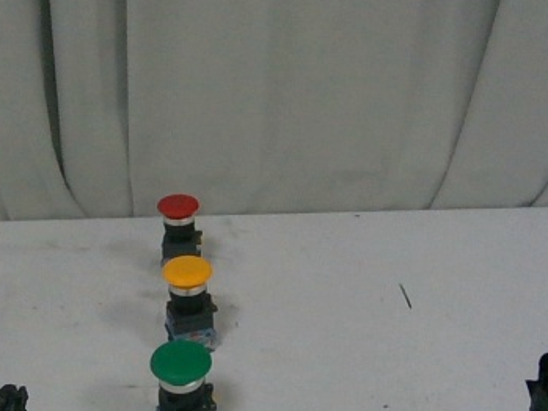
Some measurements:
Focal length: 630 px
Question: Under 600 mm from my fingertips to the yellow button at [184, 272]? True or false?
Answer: True

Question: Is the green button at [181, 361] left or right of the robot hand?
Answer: left

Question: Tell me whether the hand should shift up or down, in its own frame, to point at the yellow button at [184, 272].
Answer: down

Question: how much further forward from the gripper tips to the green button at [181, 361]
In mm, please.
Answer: 238

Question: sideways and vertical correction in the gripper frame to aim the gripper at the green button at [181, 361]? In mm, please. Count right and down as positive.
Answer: (-24, 197)

